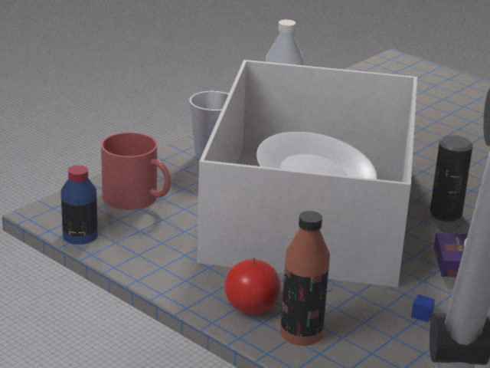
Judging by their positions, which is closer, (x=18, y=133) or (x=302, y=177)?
(x=302, y=177)

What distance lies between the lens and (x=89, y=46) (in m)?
4.212

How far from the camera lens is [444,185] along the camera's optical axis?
176.5cm

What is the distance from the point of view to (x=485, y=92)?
2.278 m

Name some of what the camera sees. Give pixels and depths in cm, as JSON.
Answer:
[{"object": "can", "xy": [451, 178], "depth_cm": 175.5}, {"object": "block", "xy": [423, 308], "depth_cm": 153.9}]

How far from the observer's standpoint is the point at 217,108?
195.8 cm

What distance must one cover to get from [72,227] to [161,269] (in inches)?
6.10

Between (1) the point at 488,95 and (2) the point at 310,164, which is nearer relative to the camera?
(1) the point at 488,95

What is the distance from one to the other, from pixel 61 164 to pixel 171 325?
187.0 cm

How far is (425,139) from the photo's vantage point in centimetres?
206.6

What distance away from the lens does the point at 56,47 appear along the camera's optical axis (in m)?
4.184

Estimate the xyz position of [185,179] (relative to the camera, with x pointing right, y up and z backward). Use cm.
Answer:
(-10.1, 0.9, -189.0)

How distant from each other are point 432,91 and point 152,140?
0.720 metres

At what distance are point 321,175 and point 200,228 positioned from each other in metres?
0.201

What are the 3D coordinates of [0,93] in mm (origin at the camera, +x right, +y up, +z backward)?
(-837, 308, -3788)

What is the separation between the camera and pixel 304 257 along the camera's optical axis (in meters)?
1.424

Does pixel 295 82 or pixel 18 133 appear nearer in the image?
pixel 295 82

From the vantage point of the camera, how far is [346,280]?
1.629 meters
